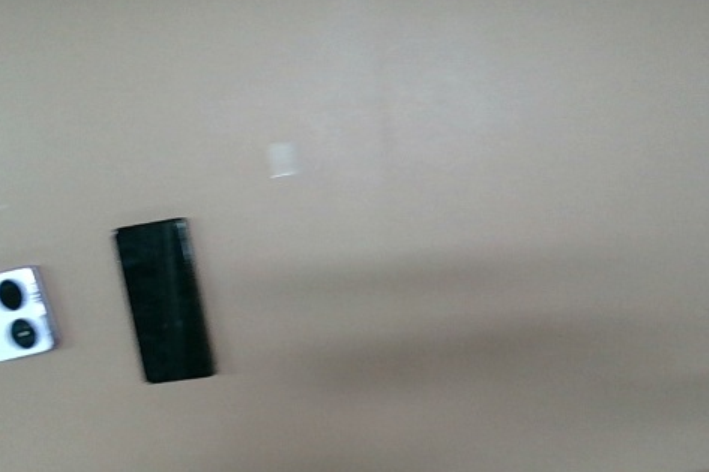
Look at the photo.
Judging by the image, how wide do you think the long black slab phone at (164, 303) is, in centimeters? No need to be exact. Answer: 7 centimeters
how far away is the lavender-white flip phone at (6, 316) from the camera in this shot
In centimeters, please. No need to be exact. Answer: 57 centimeters
how big is the long black slab phone at (164, 303) lengthwise
In centimeters, please. No need to be exact. Answer: 16 centimeters
